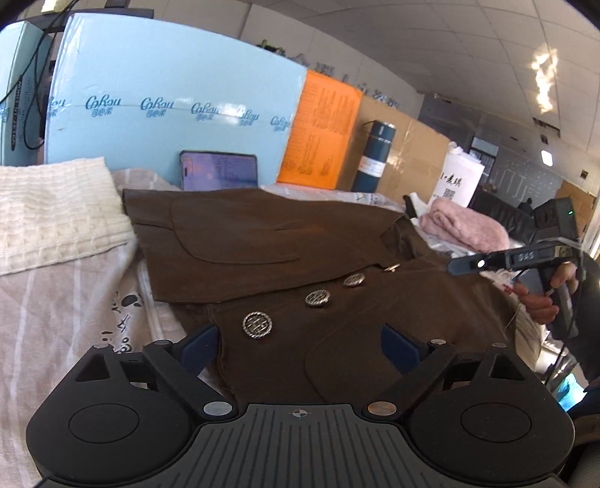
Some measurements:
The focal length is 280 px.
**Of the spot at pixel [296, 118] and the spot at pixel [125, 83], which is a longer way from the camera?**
The spot at pixel [296, 118] sits farther back.

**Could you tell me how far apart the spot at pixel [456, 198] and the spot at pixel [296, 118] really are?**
Roughly 30.3 inches.

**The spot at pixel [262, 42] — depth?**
Its depth is about 122.3 inches.

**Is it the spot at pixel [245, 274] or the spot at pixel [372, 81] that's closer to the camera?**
The spot at pixel [245, 274], it seems.

